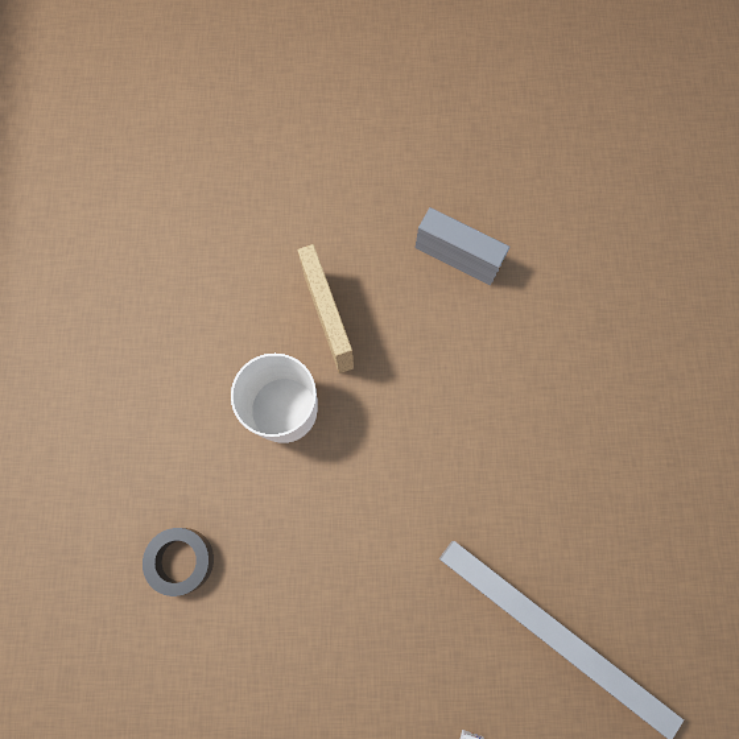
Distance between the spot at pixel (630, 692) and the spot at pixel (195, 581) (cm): 33.8
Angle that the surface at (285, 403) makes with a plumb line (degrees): 90
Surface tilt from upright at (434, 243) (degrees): 1
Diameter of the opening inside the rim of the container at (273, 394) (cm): 6.0
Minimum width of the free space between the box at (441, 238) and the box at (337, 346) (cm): 8.8
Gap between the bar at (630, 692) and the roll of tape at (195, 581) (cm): 18.0
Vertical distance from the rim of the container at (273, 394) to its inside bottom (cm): 6.6
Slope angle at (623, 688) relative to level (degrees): 0
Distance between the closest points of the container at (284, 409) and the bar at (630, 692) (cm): 14.5
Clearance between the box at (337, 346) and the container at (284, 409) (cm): 2.4
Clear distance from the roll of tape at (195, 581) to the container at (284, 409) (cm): 9.0
